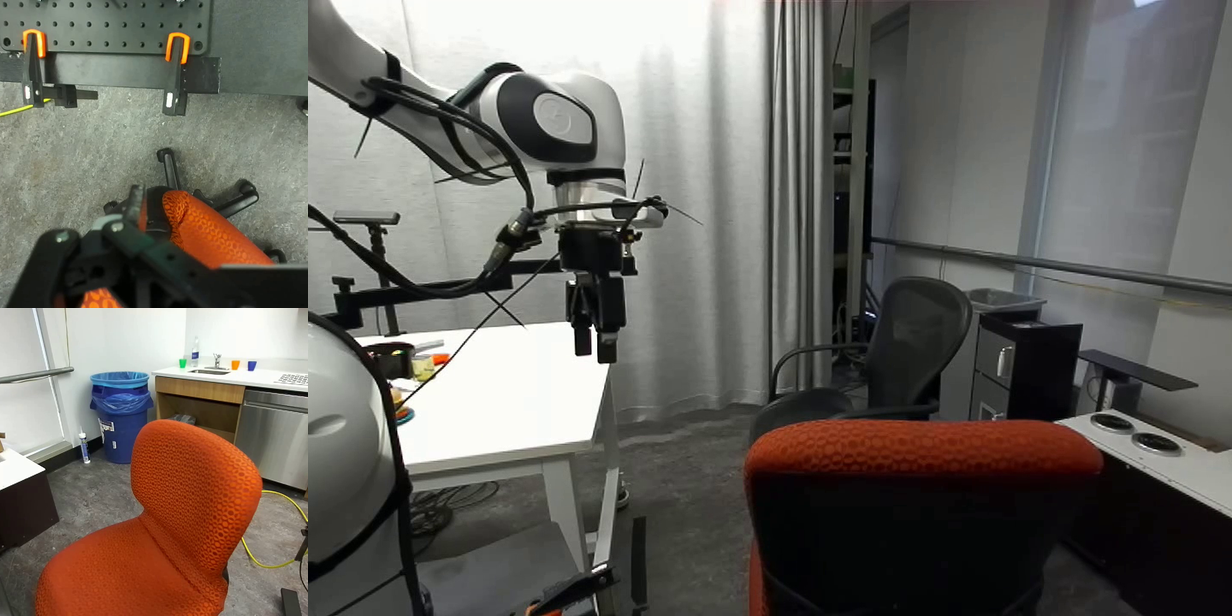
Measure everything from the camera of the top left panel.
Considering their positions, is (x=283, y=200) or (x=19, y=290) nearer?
(x=19, y=290)

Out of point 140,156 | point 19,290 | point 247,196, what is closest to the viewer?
point 19,290

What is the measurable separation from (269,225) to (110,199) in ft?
2.11

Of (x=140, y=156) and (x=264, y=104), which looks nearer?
(x=264, y=104)

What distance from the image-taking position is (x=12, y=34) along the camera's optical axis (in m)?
0.47

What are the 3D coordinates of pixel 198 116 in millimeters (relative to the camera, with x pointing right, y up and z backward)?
(170, 142, -1178)

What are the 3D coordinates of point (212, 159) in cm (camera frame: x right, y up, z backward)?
(22.5, -2.2, -119.5)

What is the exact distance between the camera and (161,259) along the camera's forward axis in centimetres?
9.0

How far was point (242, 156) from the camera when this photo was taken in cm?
115.8

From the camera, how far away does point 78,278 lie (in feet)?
0.37

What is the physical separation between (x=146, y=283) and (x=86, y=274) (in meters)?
0.03

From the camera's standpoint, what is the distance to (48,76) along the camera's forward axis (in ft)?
1.62

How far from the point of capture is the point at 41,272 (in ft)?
0.30

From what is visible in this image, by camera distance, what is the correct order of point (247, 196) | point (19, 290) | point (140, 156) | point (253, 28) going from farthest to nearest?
point (140, 156)
point (247, 196)
point (253, 28)
point (19, 290)

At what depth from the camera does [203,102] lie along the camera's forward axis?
1.16m

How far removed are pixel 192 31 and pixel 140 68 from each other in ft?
0.30

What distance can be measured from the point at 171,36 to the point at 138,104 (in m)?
0.82

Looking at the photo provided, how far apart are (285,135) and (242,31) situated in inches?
30.85

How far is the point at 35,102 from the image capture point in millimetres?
468

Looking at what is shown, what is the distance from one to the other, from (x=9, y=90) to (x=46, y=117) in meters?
0.19

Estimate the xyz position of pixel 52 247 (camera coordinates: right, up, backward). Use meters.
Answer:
(-0.033, -0.030, -0.104)

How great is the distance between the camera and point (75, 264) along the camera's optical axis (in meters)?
0.11

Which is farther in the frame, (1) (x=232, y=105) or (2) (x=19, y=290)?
(1) (x=232, y=105)
